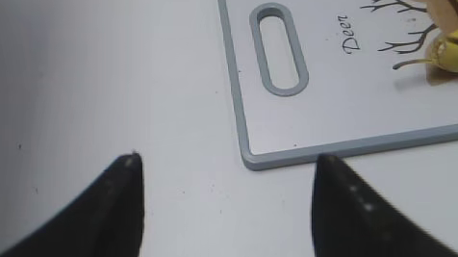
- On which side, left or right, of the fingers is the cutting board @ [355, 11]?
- I'd say right.
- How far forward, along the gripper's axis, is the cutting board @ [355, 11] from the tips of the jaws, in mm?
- 327 millimeters ahead.
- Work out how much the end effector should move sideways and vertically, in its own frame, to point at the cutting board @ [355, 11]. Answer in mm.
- It's 125 millimeters to the right and 41 millimeters down.
